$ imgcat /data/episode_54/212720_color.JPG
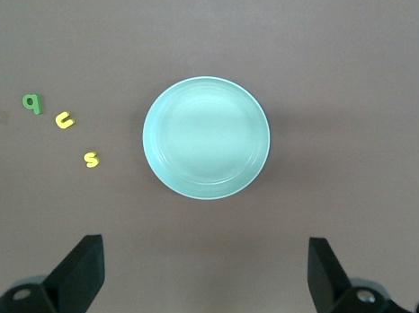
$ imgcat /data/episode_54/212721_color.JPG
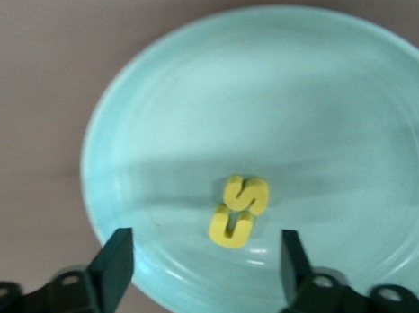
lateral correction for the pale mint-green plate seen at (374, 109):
8.1 centimetres to the right
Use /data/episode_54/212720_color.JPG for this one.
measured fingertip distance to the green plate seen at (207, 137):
40.4 centimetres
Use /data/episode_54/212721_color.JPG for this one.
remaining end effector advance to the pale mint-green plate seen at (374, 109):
1.5 centimetres
